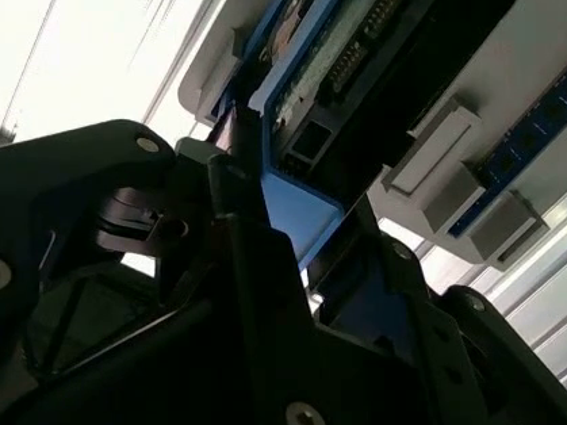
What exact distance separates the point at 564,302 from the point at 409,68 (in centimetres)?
30.5

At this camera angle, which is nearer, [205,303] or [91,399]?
[91,399]

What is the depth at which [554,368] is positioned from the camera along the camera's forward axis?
0.396 metres

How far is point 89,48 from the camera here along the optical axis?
0.254 metres

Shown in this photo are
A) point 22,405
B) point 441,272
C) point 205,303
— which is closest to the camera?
point 22,405

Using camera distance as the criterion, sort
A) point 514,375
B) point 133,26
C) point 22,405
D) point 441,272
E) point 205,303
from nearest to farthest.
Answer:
1. point 22,405
2. point 205,303
3. point 514,375
4. point 133,26
5. point 441,272

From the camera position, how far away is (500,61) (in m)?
0.260

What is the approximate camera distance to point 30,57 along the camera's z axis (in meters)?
0.255

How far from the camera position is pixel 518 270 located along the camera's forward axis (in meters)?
0.342

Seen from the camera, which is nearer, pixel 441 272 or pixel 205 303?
pixel 205 303

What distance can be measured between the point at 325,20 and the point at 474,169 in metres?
0.176

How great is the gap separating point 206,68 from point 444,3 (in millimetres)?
168

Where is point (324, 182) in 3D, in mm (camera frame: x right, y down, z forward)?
(9, -7, 127)

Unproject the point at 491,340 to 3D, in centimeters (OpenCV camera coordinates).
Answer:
(4.3, 2.7, 11.5)

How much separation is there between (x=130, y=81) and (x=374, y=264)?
18.8 cm

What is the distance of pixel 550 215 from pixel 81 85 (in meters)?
0.272

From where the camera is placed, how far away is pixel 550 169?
296 mm

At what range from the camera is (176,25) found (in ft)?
0.820

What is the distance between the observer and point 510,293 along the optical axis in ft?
1.156

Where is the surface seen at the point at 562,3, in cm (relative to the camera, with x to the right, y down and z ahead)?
(12.7, -9.5, 24.6)

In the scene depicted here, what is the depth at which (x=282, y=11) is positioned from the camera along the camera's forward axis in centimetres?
20.7

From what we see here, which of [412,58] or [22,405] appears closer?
[22,405]

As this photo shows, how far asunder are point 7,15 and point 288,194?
19.9cm
